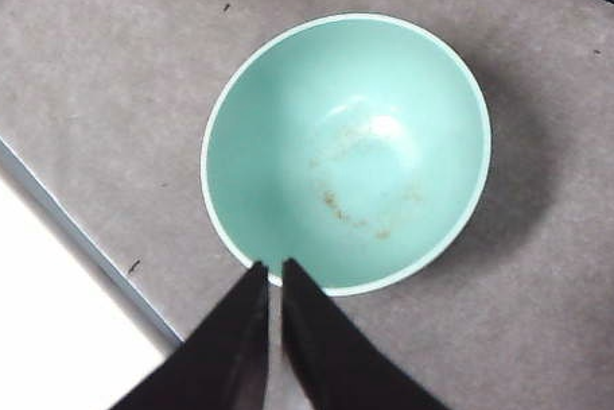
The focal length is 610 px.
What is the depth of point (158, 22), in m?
0.376
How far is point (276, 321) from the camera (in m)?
0.288
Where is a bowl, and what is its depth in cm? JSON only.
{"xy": [346, 149], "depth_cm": 30.3}
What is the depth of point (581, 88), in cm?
27.3
